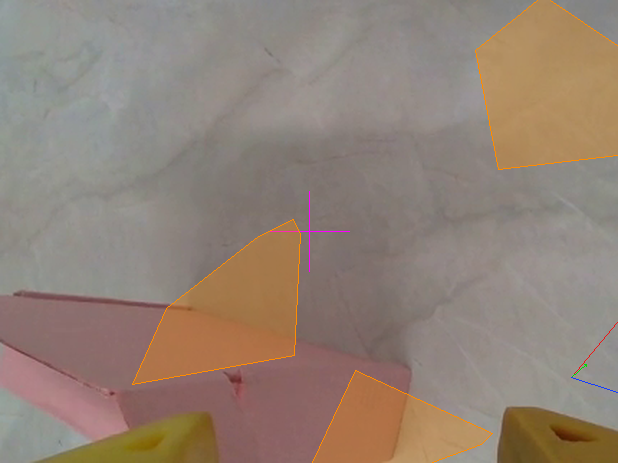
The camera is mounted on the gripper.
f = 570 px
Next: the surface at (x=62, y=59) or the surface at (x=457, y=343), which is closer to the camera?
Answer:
the surface at (x=457, y=343)
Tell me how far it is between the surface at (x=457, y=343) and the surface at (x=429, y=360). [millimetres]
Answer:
~15 mm
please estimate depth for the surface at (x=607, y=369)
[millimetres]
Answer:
~195 mm
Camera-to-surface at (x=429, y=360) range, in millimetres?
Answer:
~240 mm
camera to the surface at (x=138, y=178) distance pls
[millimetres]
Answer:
~397 mm
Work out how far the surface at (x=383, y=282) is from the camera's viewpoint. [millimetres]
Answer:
~260 mm
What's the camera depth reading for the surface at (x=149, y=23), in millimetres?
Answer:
~419 mm
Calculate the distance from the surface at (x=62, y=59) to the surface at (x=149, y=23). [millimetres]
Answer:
~123 mm
